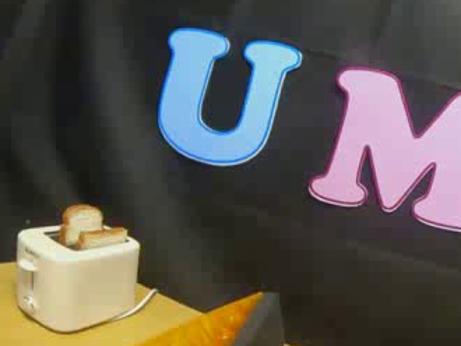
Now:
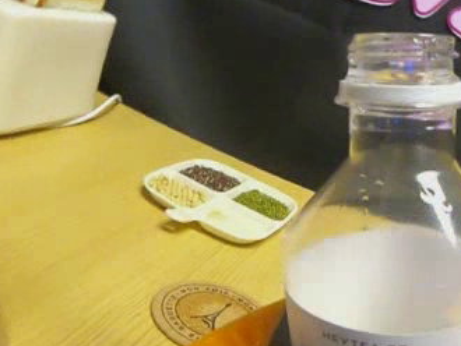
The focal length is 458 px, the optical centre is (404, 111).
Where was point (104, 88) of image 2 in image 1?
[142, 285]
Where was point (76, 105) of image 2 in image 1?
[124, 304]
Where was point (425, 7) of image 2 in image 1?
[390, 203]
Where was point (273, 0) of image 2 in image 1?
[264, 208]
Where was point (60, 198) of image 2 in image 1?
out of view
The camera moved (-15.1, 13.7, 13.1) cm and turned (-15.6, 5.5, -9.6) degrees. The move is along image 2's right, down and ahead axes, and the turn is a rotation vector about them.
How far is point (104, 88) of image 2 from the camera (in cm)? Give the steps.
Match in image 1: (142, 285)
Lens distortion: too large to triangulate
Depth by eye ~ 70.7 cm
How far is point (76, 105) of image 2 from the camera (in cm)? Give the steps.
Match in image 1: (124, 304)
Lens distortion: too large to triangulate
Depth by eye ~ 49.9 cm
